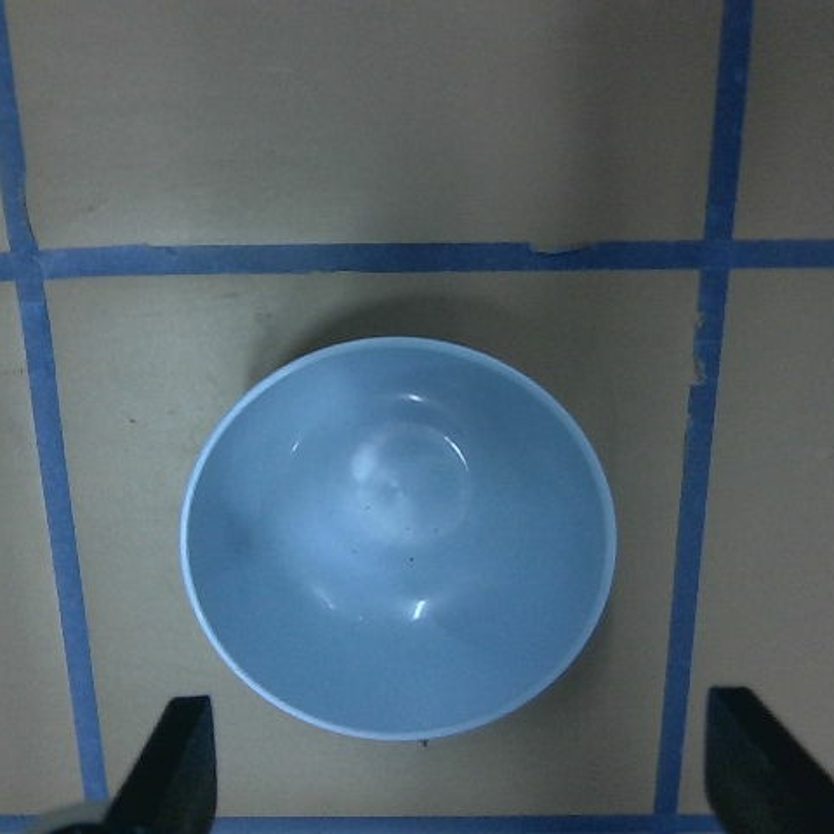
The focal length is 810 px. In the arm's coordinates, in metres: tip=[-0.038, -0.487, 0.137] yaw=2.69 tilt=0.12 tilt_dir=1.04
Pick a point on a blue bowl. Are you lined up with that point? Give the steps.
Blue bowl: pixel (397, 534)
Spot straight below the gripper: (431, 486)
Error right in the picture ≈ -0.014 m
Error up in the picture ≈ -0.019 m
Picture right, in the arm's axes = (cos(yaw), sin(yaw)) = (cos(2.69), sin(2.69)) = (-0.900, 0.436)
Picture up, in the arm's axes = (-sin(yaw), cos(yaw)) = (-0.436, -0.900)
Move = error right × picture right + error up × picture up = -0.014 × (-0.900, 0.436) + (-0.019) × (-0.436, -0.900) = (0.021, 0.011) m
Target = tip + move = (-0.038, -0.487) + (0.021, 0.011) = (-0.017, -0.476) m
Distance to move = √(0.021² + 0.011²) = 0.024 m
Lined up (within 0.02 m)? 0.024 ≥ 0.02, so no
